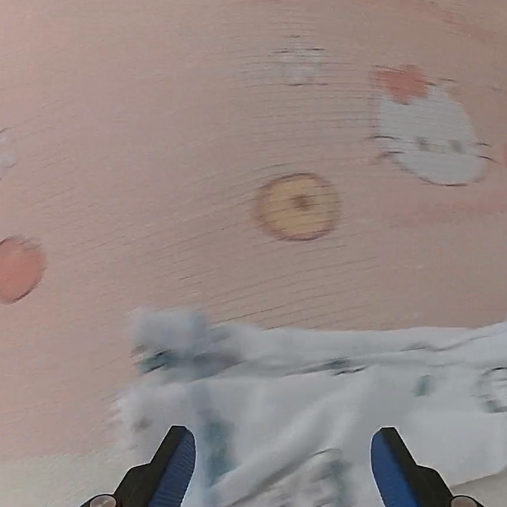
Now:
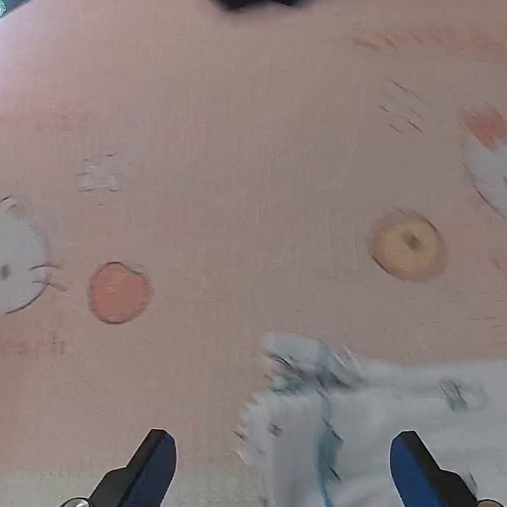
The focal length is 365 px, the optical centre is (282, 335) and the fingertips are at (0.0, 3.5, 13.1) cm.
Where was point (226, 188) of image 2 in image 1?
[113, 154]
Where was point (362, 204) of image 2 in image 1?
[248, 165]
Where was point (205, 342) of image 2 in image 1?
[91, 313]
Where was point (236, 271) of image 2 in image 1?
[120, 239]
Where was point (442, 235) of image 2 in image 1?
[336, 195]
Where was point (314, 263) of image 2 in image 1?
[196, 227]
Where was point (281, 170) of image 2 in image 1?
[168, 133]
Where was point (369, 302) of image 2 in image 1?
[249, 266]
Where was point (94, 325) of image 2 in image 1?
out of view
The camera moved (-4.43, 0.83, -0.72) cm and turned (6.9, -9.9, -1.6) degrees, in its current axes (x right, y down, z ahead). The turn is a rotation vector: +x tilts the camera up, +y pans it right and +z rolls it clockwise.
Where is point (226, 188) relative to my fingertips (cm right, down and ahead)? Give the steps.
Match in image 1: (113, 154)
Lens distortion: too large to triangulate
Depth ~ 30.6 cm
Right of the camera ~ -5.0 cm
Down from the camera ~ -13.2 cm
Offset = (right, down, depth) - fingertips = (-5.0, -13.2, 30.6) - (0.0, 3.5, 13.1) = (-5.0, -16.7, 17.5) cm
Would the fingertips close on that exact spot? no
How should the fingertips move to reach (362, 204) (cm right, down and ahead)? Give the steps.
Match in image 1: (248, 165)
Lens distortion: too large to triangulate
Depth ~ 29.9 cm
Right of the camera ~ 7.0 cm
Down from the camera ~ -11.4 cm
Offset = (right, down, depth) - fingertips = (7.0, -11.4, 29.9) - (0.0, 3.5, 13.1) = (7.0, -14.9, 16.8) cm
Would the fingertips close on that exact spot? no
